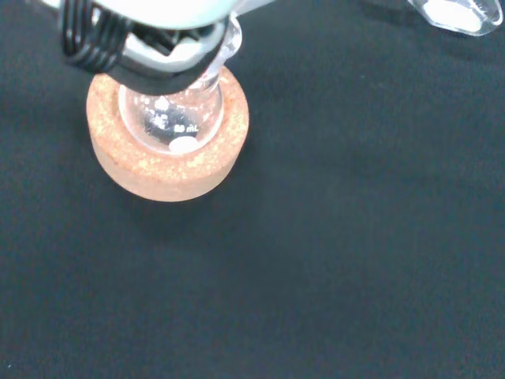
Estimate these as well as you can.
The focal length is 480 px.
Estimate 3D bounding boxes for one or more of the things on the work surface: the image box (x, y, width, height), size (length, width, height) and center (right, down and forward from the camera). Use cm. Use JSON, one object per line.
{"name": "cork ring stand", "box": [87, 67, 162, 135], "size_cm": [7.6, 5.9, 3.1], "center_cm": [-4.1, -2.5, 24.6]}

